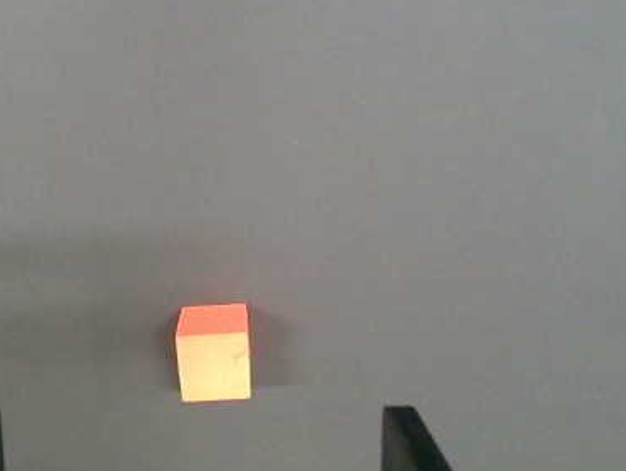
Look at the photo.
Question: If I add a logo on one half, which half keeps it off the orange block at (211, 332), left or right?
Answer: Right.

Question: Which side edge, left or right, could the orange block at (211, 332) reach only after the longer sideways trip?
Answer: Right.

